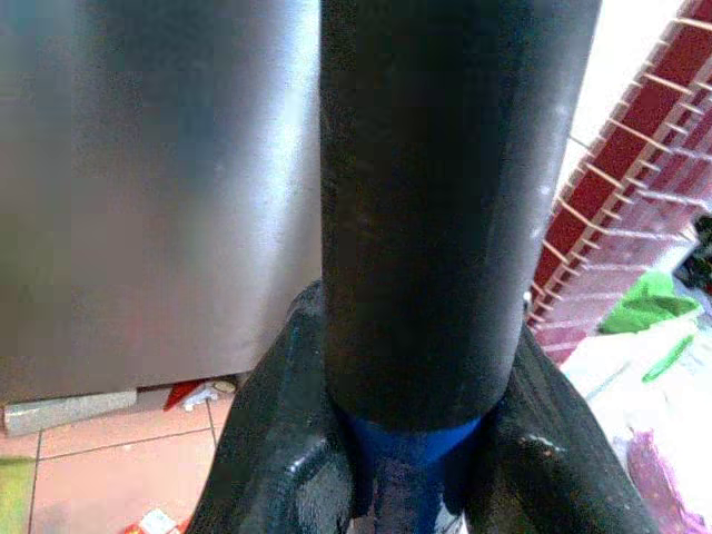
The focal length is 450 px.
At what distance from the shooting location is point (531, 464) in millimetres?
57

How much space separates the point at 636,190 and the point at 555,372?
18.63 inches

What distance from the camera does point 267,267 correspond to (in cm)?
77.3

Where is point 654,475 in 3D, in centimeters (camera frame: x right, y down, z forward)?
(67.6, 48.4, 101.8)

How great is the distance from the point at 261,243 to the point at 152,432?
44.0 cm

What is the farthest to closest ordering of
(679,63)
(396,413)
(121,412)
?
(121,412) > (679,63) > (396,413)

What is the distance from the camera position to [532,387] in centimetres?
6.3

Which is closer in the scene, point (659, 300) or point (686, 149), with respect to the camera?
point (686, 149)

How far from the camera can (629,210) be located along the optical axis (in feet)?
1.550

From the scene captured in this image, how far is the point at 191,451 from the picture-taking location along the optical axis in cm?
84.6

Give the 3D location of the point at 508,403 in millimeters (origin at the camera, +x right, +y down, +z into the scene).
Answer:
(21, 19, 61)

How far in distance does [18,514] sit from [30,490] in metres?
0.037

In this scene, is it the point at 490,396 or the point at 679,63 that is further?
the point at 679,63

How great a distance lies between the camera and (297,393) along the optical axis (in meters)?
0.061

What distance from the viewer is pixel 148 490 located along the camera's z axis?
2.538 feet

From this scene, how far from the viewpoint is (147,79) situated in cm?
52.4

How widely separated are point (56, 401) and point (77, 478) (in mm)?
138

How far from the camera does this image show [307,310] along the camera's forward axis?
0.074 m

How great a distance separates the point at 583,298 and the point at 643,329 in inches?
20.24

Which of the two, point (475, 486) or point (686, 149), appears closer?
point (475, 486)

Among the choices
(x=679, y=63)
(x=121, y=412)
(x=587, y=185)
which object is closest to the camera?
(x=679, y=63)

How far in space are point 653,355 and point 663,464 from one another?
248 millimetres

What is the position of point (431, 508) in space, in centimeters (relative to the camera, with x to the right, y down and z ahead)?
(1.1, 3.8, 6.8)
